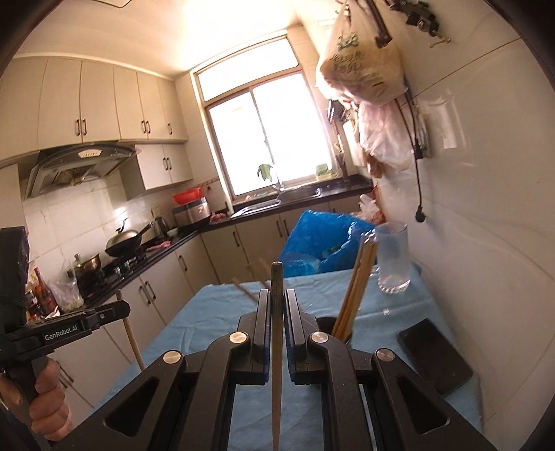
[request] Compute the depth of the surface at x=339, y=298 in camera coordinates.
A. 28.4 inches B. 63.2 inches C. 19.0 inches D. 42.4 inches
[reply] C
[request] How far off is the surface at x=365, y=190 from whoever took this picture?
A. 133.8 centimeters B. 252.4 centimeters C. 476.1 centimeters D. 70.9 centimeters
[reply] A
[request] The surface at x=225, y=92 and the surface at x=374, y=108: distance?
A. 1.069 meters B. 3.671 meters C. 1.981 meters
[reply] C
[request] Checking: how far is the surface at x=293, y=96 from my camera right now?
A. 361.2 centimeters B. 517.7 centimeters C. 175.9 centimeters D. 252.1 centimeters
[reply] C
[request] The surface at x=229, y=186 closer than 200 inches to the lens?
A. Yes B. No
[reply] A
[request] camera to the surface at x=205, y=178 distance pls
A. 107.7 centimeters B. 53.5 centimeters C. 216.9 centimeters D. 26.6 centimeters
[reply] C
